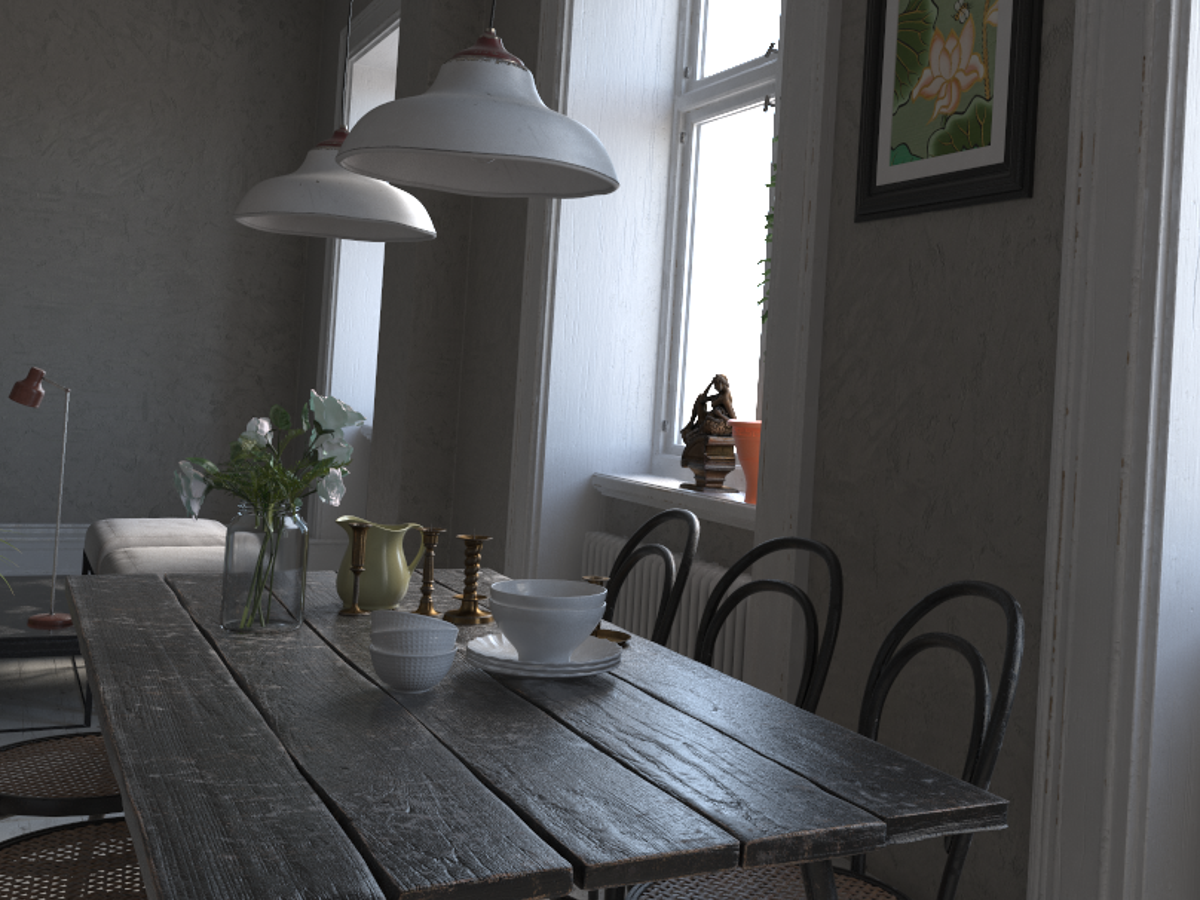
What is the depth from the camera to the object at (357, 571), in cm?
245.5
